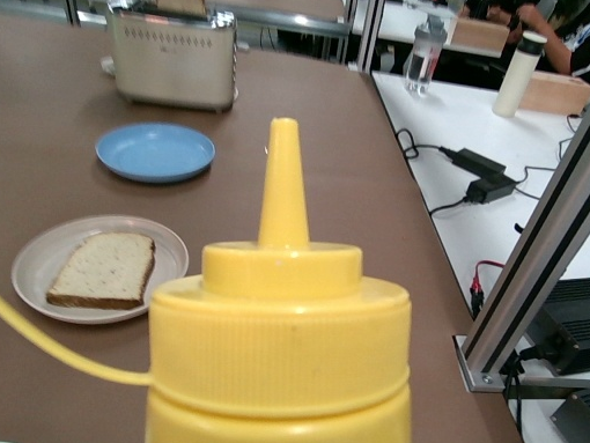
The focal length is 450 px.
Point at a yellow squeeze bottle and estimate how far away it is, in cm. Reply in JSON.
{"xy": [278, 423], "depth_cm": 8.2}
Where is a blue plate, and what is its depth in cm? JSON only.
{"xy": [152, 153], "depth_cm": 81.0}
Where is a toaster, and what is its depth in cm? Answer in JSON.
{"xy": [172, 57], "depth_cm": 89.7}
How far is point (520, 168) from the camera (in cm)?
103.3
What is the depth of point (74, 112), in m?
0.893
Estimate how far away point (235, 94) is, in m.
1.100
